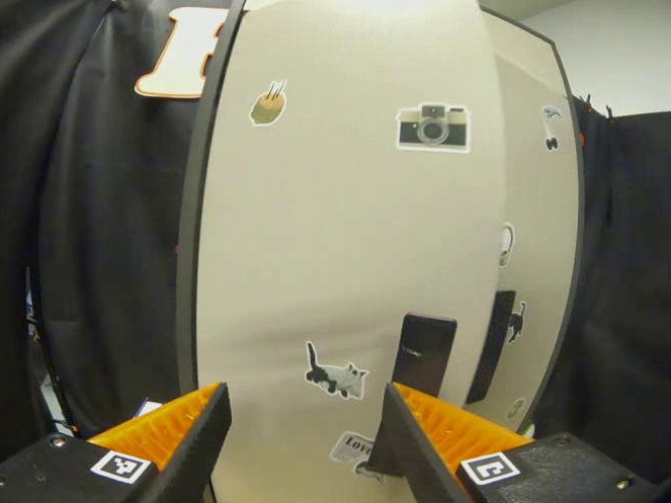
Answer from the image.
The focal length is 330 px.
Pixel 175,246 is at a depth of 61 cm.
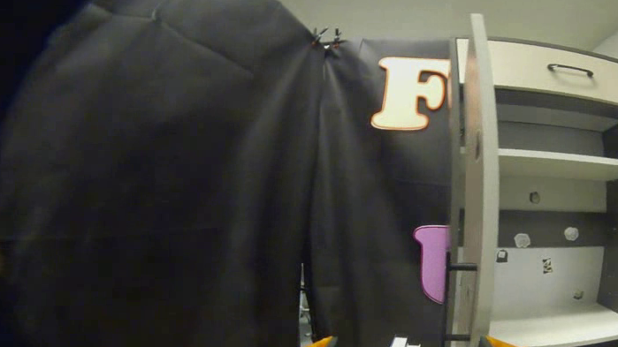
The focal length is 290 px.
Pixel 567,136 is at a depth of 54 cm.
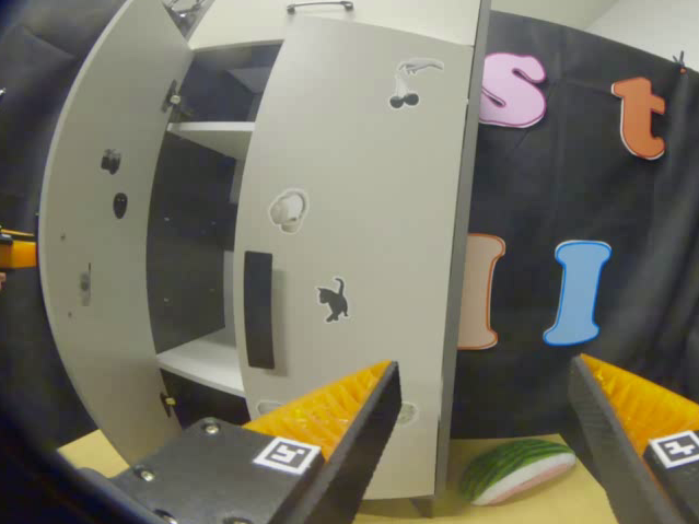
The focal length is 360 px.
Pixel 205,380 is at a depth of 58 cm.
